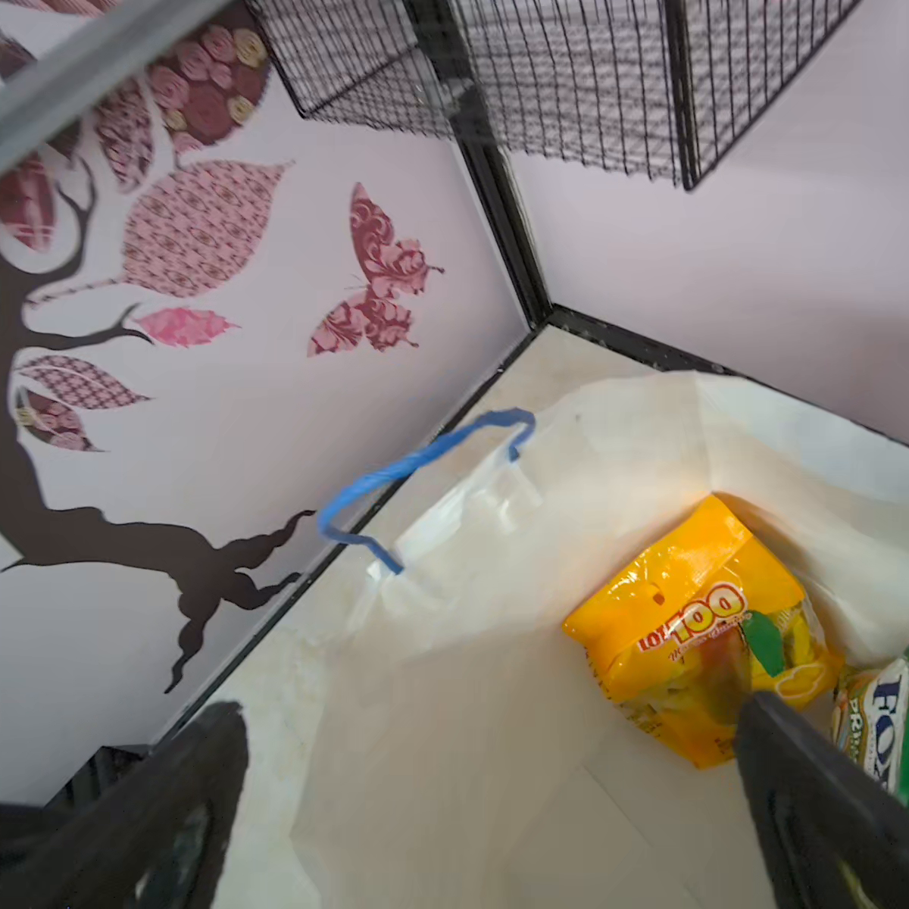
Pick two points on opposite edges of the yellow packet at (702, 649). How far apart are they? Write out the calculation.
True size ≈ 14.5 cm
Endpoints: (625, 715), (791, 574)
Size in pixels = √((791 − 625)² + (715 − 574)²) = 218 px
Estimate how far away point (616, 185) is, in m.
0.50
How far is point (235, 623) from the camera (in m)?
0.63
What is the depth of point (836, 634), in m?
0.34
